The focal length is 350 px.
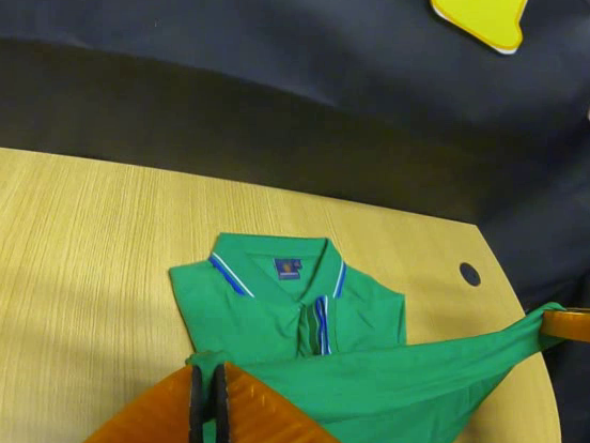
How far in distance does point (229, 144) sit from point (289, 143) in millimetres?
72

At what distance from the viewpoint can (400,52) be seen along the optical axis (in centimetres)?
31.2

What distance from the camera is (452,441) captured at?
0.29m

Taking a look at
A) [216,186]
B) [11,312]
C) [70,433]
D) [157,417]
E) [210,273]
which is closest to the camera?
[157,417]

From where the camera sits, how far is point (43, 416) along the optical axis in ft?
0.56

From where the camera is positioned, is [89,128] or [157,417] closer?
[157,417]

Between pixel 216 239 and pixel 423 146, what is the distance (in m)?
0.31

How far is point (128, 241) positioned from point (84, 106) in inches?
6.85

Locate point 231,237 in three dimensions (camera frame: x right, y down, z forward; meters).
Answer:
(-0.073, 0.020, 0.387)

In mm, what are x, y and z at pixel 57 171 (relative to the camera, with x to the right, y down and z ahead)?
(-289, -74, 344)

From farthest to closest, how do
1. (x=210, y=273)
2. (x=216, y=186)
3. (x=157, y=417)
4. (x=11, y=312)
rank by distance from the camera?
(x=216, y=186)
(x=210, y=273)
(x=11, y=312)
(x=157, y=417)

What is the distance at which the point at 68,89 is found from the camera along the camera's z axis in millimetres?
265

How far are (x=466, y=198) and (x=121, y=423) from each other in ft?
2.06

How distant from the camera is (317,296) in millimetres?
376

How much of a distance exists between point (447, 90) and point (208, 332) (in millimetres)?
409

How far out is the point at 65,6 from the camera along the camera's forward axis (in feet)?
0.62

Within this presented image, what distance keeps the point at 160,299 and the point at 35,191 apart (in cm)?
21.4

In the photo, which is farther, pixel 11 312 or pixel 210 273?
pixel 210 273

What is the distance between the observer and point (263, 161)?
0.42 m

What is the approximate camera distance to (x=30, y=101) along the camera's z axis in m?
0.26

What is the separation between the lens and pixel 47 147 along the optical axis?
12.66 inches

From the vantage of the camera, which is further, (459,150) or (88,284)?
(459,150)

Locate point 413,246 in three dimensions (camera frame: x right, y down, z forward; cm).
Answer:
(19.2, 4.4, 52.9)
